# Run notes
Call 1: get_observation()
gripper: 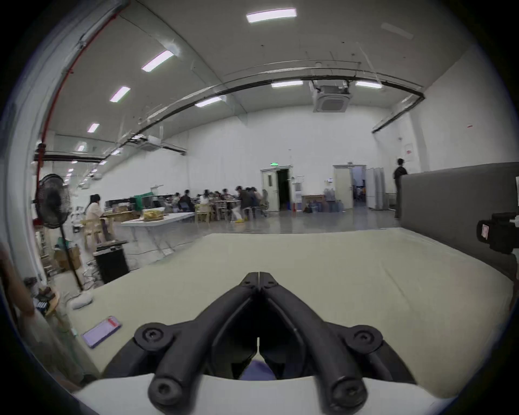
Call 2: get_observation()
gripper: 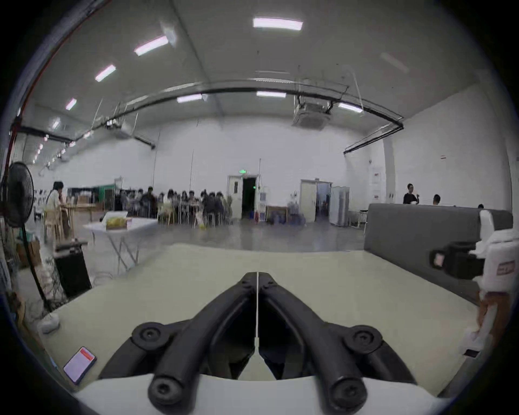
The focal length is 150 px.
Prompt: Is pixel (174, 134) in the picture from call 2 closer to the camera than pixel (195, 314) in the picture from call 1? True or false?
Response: false

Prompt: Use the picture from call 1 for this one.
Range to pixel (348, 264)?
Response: ~67 centimetres

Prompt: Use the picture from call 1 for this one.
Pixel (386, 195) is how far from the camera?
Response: ~527 centimetres

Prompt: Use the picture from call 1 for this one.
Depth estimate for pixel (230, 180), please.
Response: ~785 centimetres

